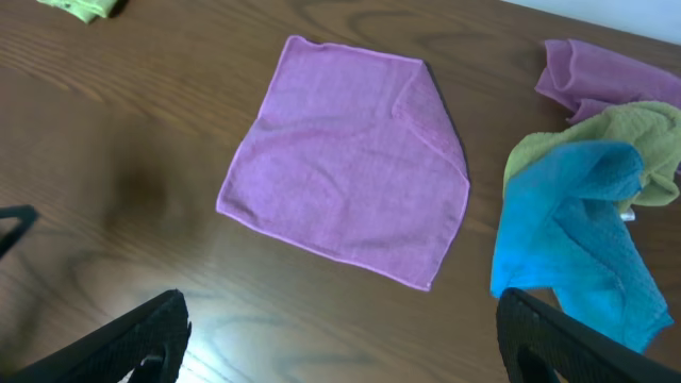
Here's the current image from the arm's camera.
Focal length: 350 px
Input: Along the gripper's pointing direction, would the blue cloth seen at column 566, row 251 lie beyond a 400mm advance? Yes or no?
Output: No.
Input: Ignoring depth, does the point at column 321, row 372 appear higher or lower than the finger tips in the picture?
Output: Lower.
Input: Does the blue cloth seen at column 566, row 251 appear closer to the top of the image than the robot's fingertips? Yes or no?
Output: Yes.
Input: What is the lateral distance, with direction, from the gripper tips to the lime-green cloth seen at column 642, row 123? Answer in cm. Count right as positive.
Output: 33.2
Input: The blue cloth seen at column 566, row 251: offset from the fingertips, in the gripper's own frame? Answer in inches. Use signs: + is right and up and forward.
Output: 9.8, -5.7, 9.5
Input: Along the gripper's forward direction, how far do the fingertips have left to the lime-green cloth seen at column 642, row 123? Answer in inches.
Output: 11.9
